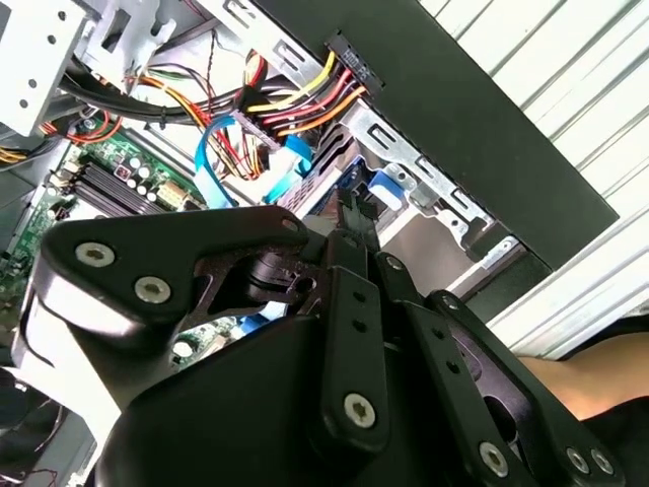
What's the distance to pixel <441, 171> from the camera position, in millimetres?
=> 172 mm
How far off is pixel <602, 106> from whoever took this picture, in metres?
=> 0.321 m
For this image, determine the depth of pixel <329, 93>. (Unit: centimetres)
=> 14.4 cm
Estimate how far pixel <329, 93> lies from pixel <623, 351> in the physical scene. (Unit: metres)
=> 0.478 m
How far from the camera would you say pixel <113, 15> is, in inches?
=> 9.3 in
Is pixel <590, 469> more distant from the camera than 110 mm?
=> no
